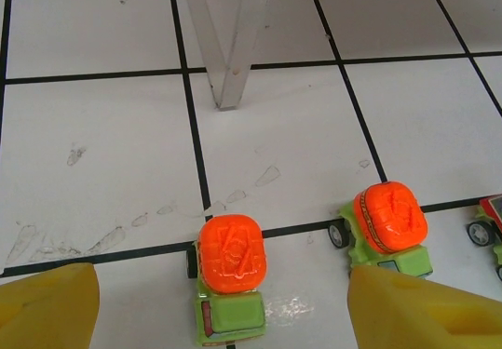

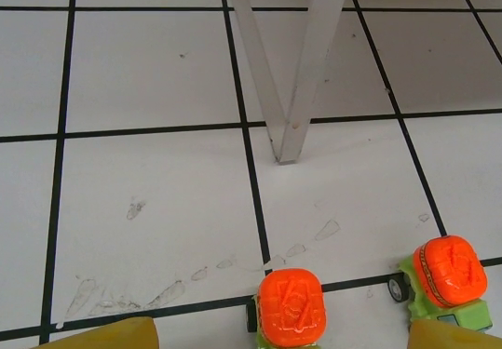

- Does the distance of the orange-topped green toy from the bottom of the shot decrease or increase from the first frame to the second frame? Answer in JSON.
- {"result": "decrease"}
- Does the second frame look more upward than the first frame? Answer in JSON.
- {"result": "yes"}
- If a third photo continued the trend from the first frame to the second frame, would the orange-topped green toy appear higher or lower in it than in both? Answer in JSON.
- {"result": "lower"}
